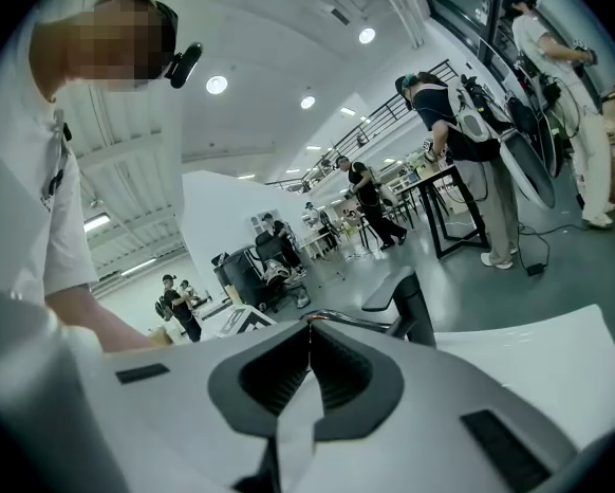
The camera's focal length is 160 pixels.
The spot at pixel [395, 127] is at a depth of 3.9 metres.
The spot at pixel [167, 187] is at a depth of 2.0 metres.
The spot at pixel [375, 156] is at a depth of 5.0 metres.
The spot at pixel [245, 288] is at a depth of 2.3 metres.
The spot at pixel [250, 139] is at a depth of 5.4 metres.
